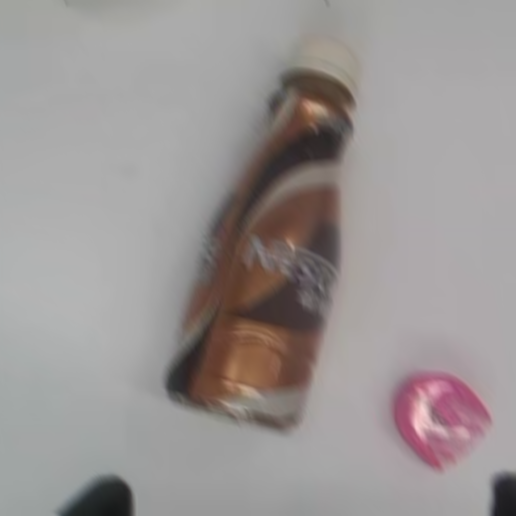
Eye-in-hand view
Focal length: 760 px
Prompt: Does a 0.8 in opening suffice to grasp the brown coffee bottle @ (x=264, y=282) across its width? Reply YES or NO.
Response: NO

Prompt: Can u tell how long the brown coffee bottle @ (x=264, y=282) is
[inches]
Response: 6.4 in

